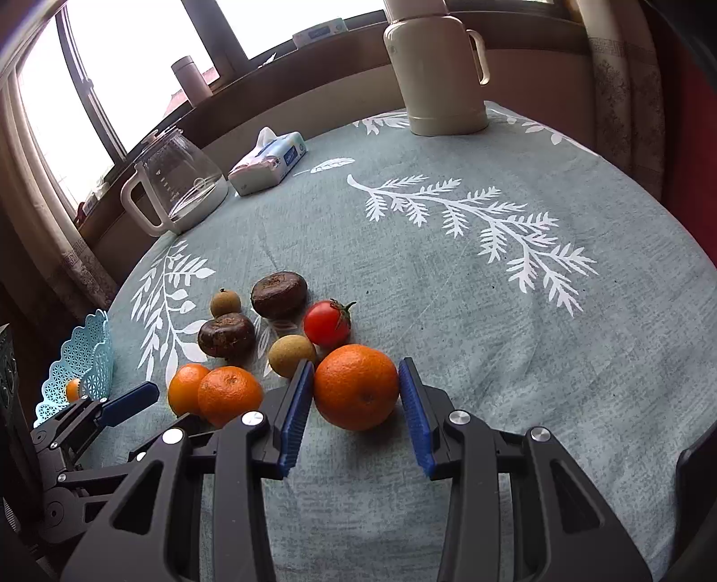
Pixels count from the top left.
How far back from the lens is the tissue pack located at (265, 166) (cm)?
Roughly 37.4 centimetres.

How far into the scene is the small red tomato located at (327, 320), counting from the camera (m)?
Roughly 0.156 metres.

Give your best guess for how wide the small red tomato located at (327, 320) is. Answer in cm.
Roughly 2.8 centimetres.

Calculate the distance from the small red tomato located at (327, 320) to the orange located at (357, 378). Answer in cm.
Roughly 5.5 centimetres.

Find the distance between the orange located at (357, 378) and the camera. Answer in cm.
Roughly 10.8 centimetres.

